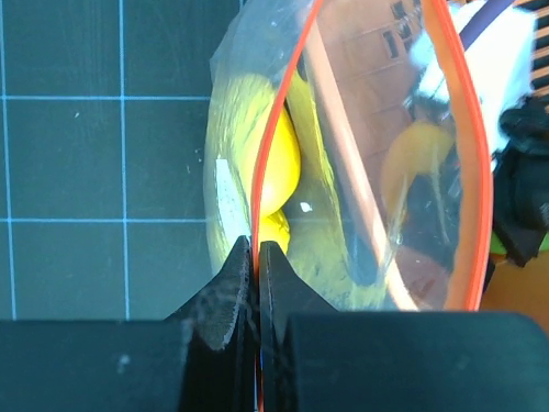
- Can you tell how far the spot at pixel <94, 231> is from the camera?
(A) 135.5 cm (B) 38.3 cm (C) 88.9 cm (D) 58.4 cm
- B
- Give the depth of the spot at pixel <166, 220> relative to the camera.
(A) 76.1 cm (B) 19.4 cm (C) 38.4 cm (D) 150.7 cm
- C
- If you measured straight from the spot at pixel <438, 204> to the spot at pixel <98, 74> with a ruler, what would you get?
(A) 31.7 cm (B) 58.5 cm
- A
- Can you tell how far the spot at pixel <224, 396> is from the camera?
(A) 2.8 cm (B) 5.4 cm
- B
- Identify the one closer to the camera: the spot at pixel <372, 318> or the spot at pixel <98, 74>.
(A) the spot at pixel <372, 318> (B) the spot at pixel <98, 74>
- A
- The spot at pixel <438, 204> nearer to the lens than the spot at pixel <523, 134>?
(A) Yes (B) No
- A
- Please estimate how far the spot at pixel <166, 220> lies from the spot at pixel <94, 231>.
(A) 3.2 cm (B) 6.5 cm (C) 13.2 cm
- B
